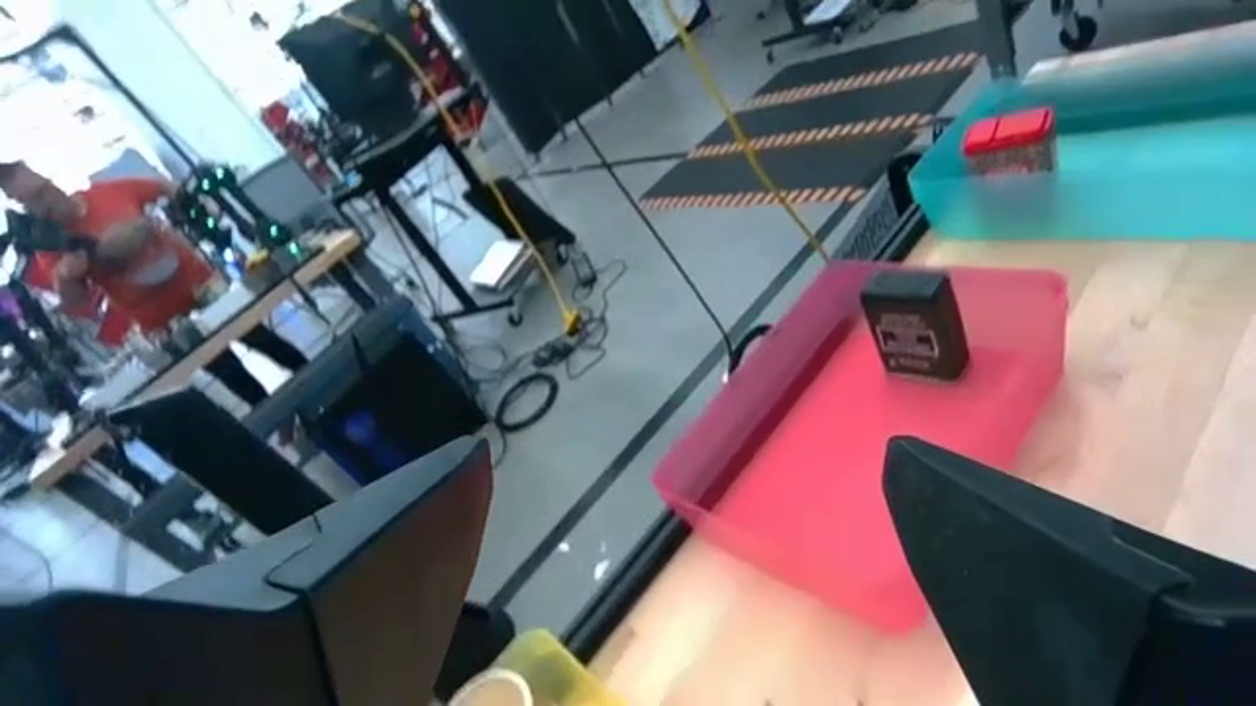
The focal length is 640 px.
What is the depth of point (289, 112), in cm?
417.5
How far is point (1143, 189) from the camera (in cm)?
45.6
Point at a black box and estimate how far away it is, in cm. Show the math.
Pixel: (909, 295)
Endpoints: (872, 337), (958, 315)
Span in pixels = √((958 - 872)² + (337 - 315)²) = 89 px
True span ≈ 6.1 cm
Distance = focal length × true span / span in pixels = 640 × 6.1 / 89 = 43.9 cm
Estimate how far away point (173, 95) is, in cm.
386.6
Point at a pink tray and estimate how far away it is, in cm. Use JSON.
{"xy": [770, 471], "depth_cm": 48.3}
